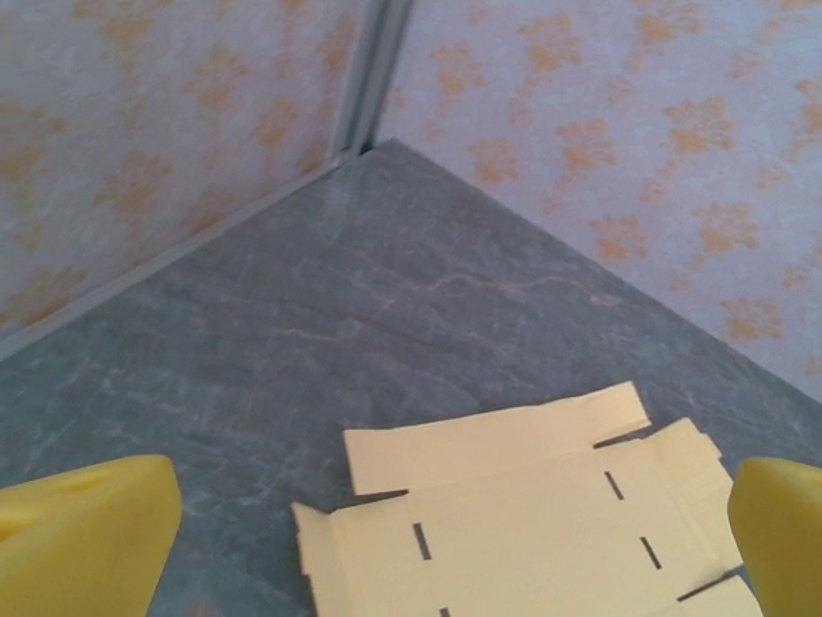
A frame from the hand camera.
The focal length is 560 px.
If the robot picked up the paper box at pixel [525, 518], would it need to carry it left or right to reach the wallpaper at pixel [685, 102]?
=> right
Assuming the wallpaper at pixel [685, 102] stays put, should the paper box at pixel [525, 518] be carried down or up in the picture to reach it?
=> up
